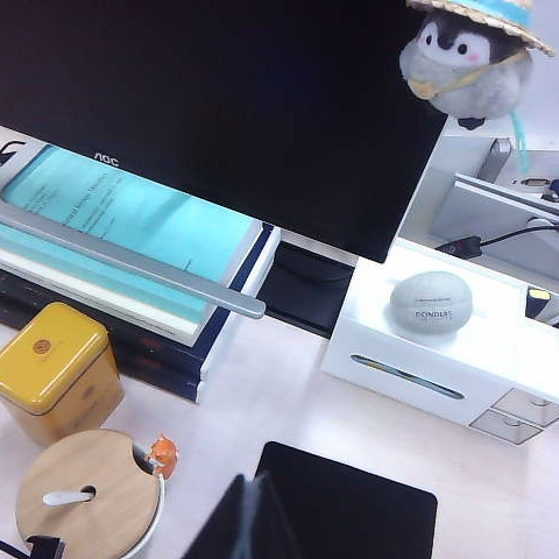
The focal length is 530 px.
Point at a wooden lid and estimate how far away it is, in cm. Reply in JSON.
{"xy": [100, 529], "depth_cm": 39.9}
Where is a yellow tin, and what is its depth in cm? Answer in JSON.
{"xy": [54, 375], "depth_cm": 41.0}
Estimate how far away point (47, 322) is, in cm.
43.5
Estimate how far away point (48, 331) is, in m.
0.431
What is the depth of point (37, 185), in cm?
56.1
